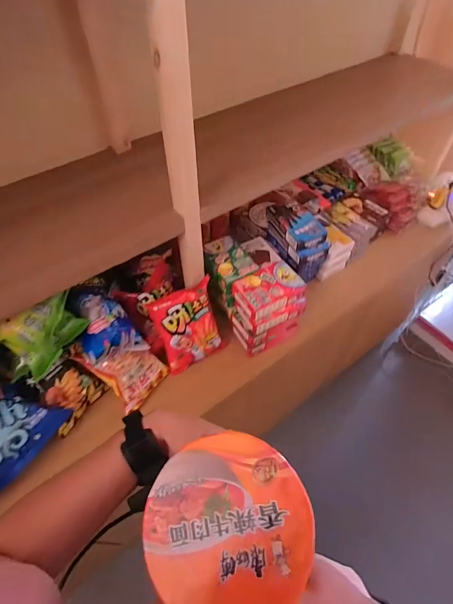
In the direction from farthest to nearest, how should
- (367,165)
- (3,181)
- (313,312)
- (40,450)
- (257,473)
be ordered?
(367,165)
(313,312)
(3,181)
(40,450)
(257,473)

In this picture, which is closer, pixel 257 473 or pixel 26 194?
pixel 257 473

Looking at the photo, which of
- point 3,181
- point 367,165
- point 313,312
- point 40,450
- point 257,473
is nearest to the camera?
point 257,473

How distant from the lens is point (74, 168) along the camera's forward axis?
75.1 cm

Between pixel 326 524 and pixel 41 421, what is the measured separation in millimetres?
1095

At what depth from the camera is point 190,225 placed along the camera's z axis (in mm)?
622

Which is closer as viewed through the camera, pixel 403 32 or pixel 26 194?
pixel 26 194

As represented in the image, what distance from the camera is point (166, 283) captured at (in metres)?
0.76

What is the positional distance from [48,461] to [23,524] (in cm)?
41.3

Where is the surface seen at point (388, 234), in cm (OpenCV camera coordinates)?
(48.9, -20.2, 103.0)

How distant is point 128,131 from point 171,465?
0.69 meters

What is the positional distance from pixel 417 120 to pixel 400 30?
0.27m

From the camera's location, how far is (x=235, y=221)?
3.409 ft

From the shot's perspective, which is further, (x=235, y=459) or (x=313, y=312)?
(x=313, y=312)

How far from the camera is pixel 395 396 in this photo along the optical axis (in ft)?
5.34

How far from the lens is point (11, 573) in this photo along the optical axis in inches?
11.08

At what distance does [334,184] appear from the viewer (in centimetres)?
114.6

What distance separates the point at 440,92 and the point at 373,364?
1.04 meters

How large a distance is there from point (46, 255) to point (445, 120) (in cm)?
120.2

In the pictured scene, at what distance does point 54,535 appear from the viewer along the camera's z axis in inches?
13.12

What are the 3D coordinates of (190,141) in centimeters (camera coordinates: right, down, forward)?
(-5.4, -24.0, 50.9)

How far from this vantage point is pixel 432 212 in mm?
1075

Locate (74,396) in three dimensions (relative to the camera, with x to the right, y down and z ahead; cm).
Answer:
(-31.5, 19.6, 70.8)
